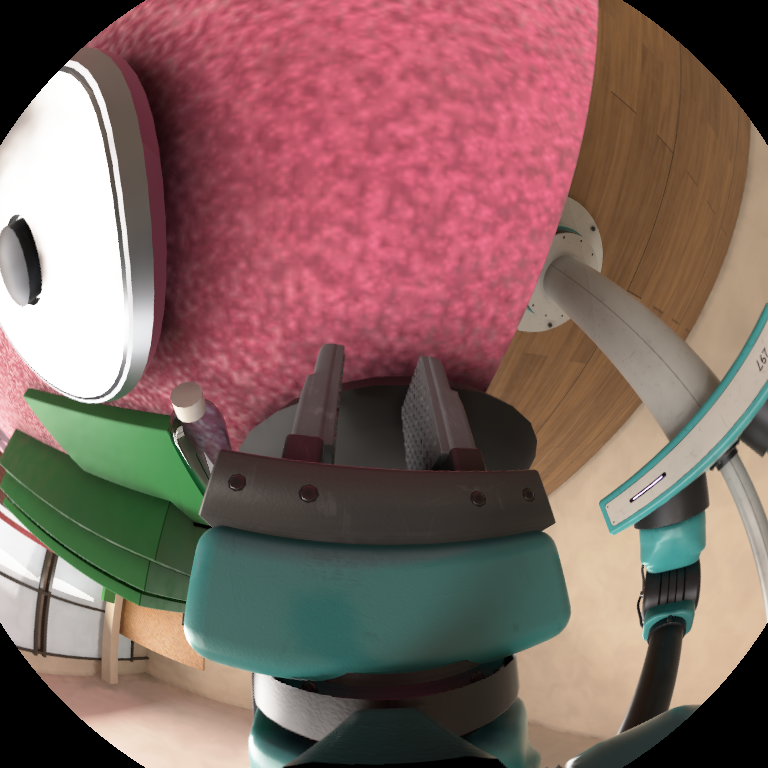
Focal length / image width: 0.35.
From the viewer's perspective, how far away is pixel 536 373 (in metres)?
1.167

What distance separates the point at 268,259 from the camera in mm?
111

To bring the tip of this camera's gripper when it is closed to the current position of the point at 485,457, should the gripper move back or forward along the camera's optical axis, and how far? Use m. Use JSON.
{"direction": "forward", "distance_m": 0.037}

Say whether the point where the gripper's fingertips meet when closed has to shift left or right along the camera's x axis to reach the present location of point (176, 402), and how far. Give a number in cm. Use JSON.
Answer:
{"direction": "left", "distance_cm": 11.9}

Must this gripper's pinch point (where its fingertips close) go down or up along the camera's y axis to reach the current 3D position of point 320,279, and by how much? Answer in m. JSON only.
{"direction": "up", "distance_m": 0.048}

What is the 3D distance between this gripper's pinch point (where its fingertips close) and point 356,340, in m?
0.029

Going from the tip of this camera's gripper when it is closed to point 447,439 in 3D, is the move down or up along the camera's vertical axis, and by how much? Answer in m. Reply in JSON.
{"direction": "down", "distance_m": 0.020}

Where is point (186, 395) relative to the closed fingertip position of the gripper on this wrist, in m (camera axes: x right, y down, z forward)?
(-0.116, 0.008, 0.003)

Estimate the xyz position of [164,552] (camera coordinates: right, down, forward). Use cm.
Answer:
(-29.5, 22.7, 23.1)

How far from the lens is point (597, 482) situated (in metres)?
1.810

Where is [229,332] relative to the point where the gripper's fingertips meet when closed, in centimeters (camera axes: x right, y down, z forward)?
(-8.4, -2.8, 0.4)

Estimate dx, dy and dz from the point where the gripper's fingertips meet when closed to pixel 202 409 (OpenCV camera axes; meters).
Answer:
(-0.109, 0.017, 0.011)

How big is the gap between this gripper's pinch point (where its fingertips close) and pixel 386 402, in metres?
0.019

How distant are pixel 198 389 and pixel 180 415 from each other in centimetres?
2.0

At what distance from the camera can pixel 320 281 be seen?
0.121 metres

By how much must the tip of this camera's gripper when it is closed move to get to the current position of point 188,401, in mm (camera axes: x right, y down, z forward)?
(-112, 12, 1)

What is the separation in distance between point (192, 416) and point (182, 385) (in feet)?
0.070

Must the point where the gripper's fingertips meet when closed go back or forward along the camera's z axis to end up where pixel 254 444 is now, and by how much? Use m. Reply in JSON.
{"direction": "forward", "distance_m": 0.037}

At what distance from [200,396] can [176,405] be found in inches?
0.65

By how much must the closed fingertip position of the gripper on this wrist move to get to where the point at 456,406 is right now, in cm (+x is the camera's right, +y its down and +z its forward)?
(3.1, 1.0, -3.2)
